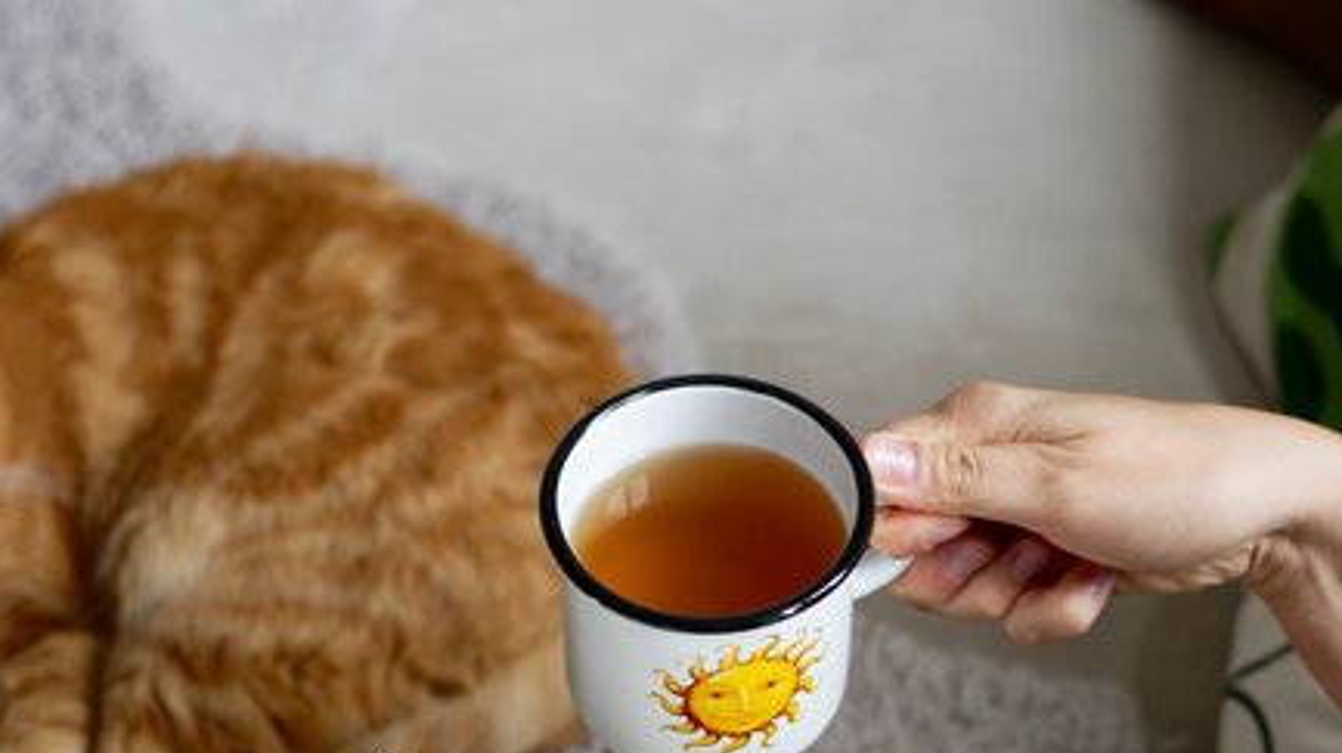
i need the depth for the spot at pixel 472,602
1.066 m.
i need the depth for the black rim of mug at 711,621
0.705 m.
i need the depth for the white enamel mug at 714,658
0.716 m.
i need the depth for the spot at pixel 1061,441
0.783 m.
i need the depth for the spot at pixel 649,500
0.766 m.
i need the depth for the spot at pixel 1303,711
1.038 m.
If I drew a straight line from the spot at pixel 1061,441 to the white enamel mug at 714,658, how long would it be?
0.128 m.
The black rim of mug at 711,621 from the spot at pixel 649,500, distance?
0.070 m.
